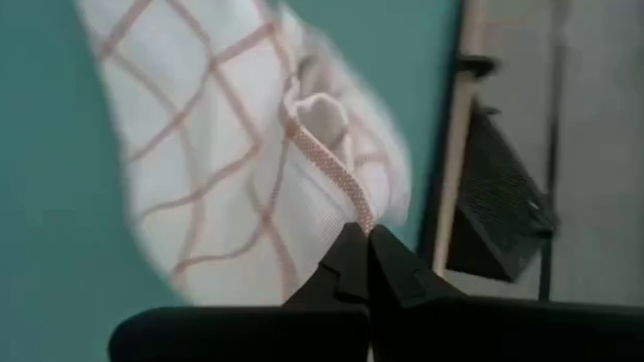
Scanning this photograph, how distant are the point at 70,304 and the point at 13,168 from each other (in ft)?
0.44

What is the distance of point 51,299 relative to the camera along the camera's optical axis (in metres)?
0.30

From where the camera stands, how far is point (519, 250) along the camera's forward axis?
86.0 centimetres

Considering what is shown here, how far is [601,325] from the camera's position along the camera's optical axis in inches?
1.32

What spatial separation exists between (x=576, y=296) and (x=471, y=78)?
6.187ft

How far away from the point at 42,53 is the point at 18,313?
0.24m

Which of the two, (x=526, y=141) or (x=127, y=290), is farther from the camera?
(x=526, y=141)

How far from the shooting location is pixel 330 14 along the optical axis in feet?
1.47

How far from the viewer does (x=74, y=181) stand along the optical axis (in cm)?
31.8

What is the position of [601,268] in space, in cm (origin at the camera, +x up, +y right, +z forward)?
(-51.0, 162.8, 187.5)

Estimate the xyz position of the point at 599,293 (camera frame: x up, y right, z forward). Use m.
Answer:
(-0.646, 1.583, 1.836)

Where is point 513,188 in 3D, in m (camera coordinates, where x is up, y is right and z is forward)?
(-0.021, 0.524, 0.890)

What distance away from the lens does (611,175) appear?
204.0 centimetres

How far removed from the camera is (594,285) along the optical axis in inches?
72.17

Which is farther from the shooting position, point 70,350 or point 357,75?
point 357,75

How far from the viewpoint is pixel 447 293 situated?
0.06 metres

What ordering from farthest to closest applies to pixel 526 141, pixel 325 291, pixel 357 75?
pixel 526 141 → pixel 357 75 → pixel 325 291

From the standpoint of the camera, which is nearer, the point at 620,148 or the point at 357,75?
the point at 357,75

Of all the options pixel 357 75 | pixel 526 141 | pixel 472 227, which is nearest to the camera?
pixel 357 75

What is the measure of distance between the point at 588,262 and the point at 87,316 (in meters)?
2.35

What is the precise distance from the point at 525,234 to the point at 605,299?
1.55 metres

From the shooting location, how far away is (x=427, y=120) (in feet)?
1.59

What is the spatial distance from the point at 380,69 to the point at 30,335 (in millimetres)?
482
